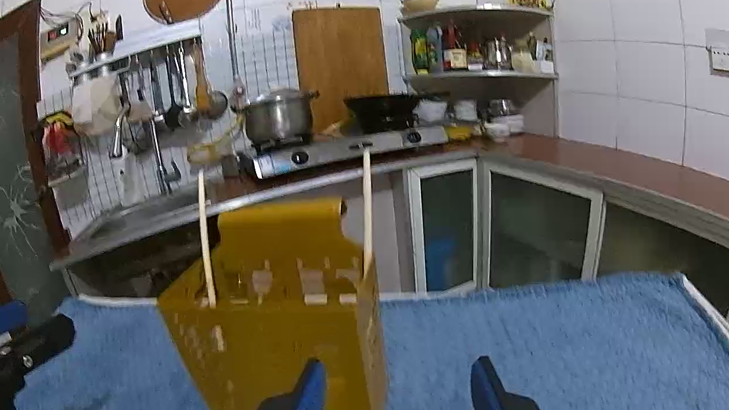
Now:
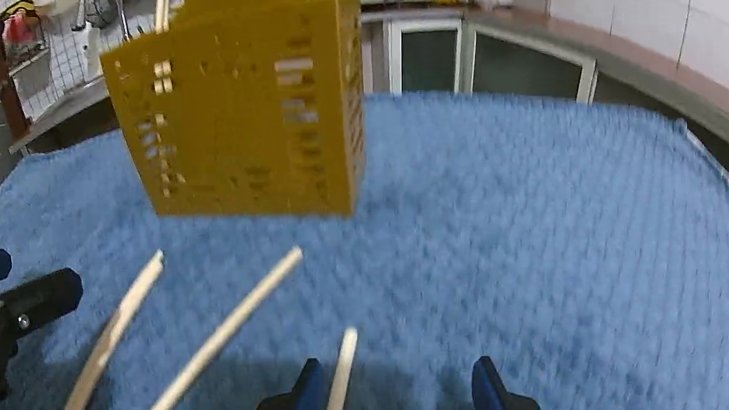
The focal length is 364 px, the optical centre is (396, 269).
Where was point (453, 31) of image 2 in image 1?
[468, 171]
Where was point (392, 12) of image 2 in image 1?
[410, 159]
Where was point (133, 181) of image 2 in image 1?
[186, 375]
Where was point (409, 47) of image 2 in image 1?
[428, 192]
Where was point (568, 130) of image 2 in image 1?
[568, 319]
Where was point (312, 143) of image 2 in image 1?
[344, 400]
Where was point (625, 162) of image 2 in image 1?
[618, 347]
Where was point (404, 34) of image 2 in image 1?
[423, 180]
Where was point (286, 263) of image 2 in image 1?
out of view
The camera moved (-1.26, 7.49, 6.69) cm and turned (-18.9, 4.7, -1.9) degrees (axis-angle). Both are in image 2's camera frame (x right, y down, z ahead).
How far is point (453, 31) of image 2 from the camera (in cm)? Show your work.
Match in image 1: (468, 171)
Lens distortion: too large to triangulate
Depth by eye ≈ 108.4 cm
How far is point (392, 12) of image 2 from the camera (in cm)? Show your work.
Match in image 1: (410, 159)
Lens distortion: too large to triangulate
Depth by eye ≈ 93.2 cm
